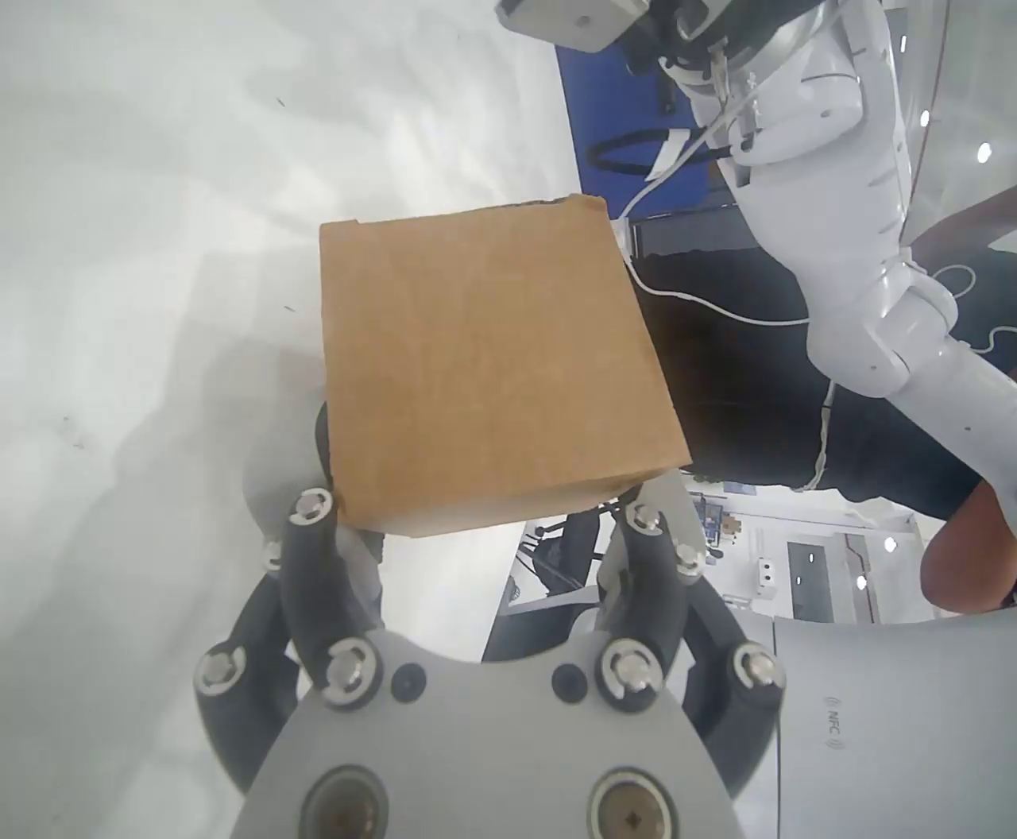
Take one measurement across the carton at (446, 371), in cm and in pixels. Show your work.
Real size ~ 7.9 cm
Endpoints: (326, 385), (654, 349)
Size in the image = sqrt((654 - 326)**2 + (385 - 349)**2) = 330 px
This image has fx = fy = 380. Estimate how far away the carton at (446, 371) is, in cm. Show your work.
Depth = focal length * real size / size in the image = 380 * 7.9 / 330 = 9.1 cm
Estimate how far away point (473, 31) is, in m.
0.251
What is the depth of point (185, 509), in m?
0.115
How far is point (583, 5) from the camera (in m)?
0.098
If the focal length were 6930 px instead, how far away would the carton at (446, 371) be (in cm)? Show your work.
Depth = focal length * real size / size in the image = 6930 * 7.9 / 330 = 165.9 cm
